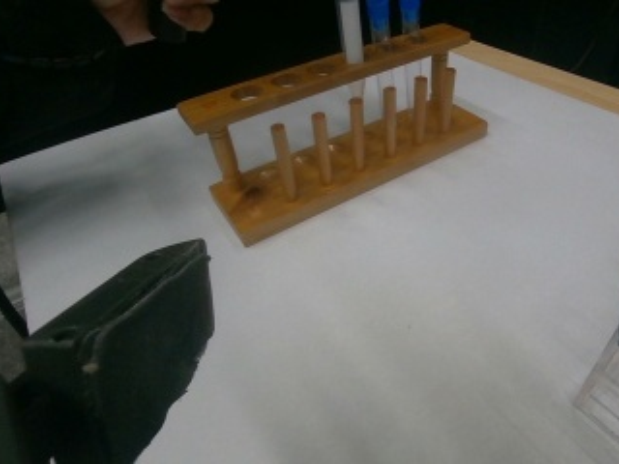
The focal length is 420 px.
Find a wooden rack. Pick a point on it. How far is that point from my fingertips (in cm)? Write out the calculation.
Where the fingertips would meet: at (405, 256), depth: about 11.2 cm
Wooden rack: at (269, 198), depth: about 31.5 cm
Ahead = object depth - fingertip depth = 31.5 - 11.2 = 20.3 cm
Right of the fingertips: about -8.6 cm
Down from the fingertips: about -3.1 cm
Straight-line distance = sqrt(ahead^2 + right^2 + down^2) = sqrt(20.3^2 + (-8.6)^2 + (-3.1)^2) = 22.3 cm
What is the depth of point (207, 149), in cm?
39.8
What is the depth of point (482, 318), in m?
0.245
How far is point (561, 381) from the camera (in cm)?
21.4
